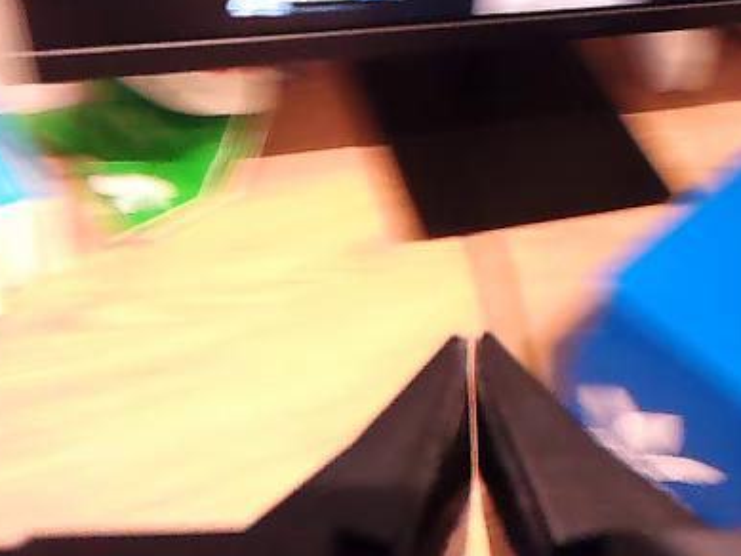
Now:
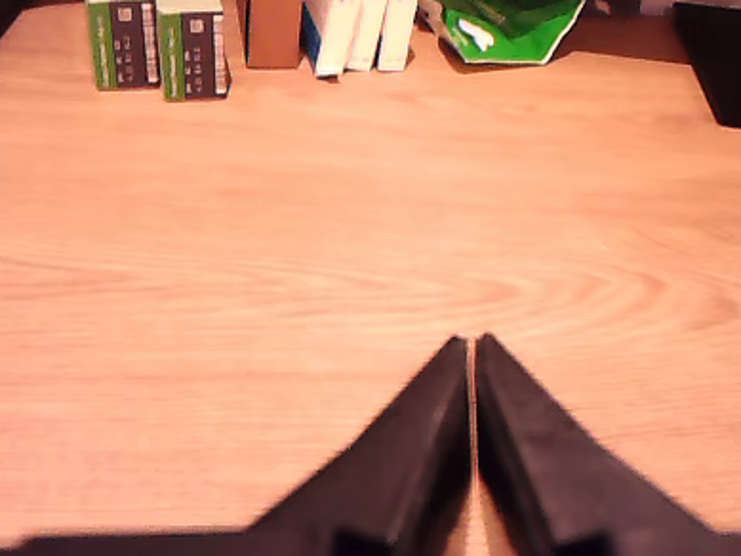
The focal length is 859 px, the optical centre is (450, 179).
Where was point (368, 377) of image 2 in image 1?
out of view
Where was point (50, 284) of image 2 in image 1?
out of view
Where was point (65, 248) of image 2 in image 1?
out of view
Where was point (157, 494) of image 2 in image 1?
out of view
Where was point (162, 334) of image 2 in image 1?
out of view
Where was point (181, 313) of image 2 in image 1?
out of view
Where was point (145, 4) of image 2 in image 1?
out of view
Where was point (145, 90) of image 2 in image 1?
out of view
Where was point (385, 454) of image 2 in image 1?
on the gripper
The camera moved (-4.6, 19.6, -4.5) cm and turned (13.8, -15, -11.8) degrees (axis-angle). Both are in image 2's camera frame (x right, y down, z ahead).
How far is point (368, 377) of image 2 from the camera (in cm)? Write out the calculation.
Match in image 1: out of view, so can't triangulate
Depth by eye: about 30.2 cm
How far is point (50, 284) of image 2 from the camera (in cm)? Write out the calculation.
Match in image 1: out of view, so can't triangulate
Depth by eye: about 32.6 cm
